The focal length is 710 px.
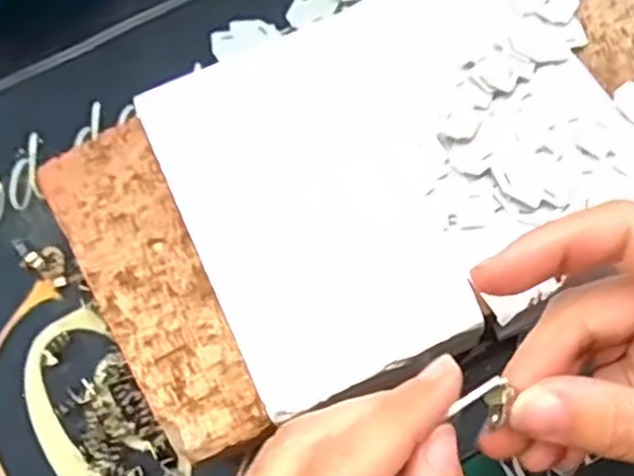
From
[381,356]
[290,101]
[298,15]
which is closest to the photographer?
[381,356]

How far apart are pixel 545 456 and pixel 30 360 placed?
0.196 metres

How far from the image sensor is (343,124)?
242 millimetres

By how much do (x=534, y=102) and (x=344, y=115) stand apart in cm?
6.2

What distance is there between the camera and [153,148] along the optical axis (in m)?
0.247

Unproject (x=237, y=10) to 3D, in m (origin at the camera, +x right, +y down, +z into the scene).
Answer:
(-0.029, -0.088, 0.306)

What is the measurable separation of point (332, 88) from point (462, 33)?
0.046 meters

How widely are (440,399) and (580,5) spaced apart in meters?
0.148

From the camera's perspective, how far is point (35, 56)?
0.314 m

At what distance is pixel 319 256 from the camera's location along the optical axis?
0.762ft

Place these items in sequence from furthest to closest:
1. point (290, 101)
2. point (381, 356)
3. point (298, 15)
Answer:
point (298, 15) → point (290, 101) → point (381, 356)

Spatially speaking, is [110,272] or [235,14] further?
[235,14]

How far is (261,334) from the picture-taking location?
0.227m

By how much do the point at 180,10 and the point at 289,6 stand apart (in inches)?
1.74

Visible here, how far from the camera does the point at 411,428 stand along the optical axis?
0.166 m

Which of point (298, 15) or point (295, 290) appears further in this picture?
point (298, 15)

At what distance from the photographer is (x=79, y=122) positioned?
304 millimetres

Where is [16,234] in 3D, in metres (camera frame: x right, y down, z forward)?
(-0.112, 0.001, 0.296)

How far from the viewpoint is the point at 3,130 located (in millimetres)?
307

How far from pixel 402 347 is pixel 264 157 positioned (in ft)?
0.251

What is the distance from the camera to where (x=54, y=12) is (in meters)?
0.319

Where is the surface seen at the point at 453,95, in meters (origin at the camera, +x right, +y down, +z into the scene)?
(0.045, -0.045, 0.235)

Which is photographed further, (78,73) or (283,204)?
(78,73)
